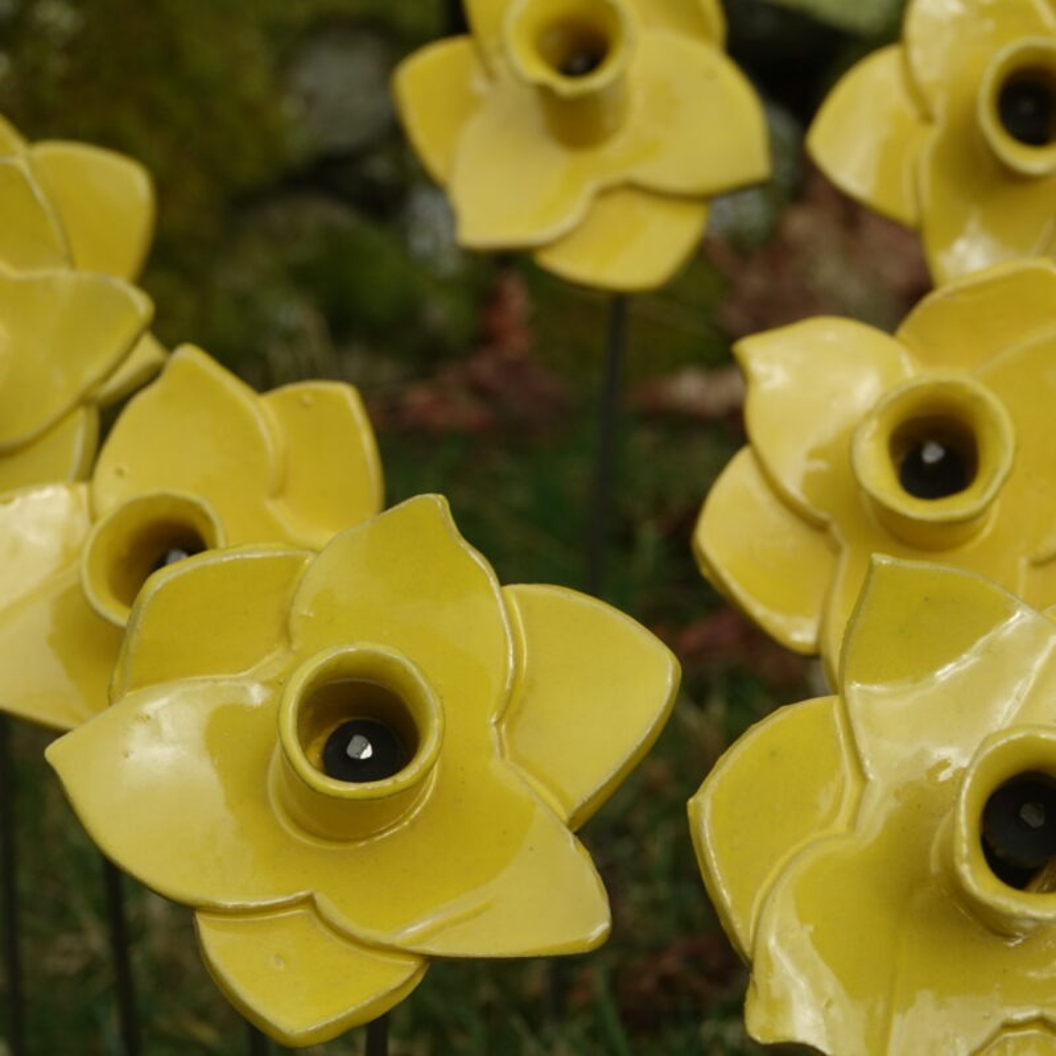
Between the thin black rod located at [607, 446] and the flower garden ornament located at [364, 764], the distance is 0.206 m.
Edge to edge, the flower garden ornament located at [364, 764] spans 0.114 m.
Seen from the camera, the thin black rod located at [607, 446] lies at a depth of 0.664 m.
